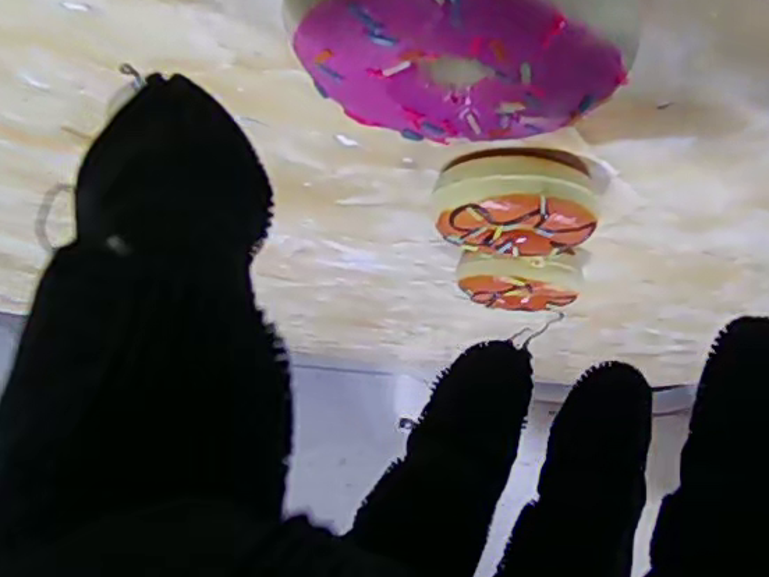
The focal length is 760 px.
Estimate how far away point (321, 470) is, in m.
0.66
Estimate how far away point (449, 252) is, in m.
0.31
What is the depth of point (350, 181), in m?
0.24
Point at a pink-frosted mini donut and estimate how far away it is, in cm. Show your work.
Pixel: (447, 59)
Edge pixels: (301, 61), (615, 46)
Span in pixels = √((615 - 301)² + (61 - 46)²) = 314 px
True span ≈ 5.3 cm
Depth = focal length · true span / span in pixels = 760 · 5.3 / 314 = 12.8 cm
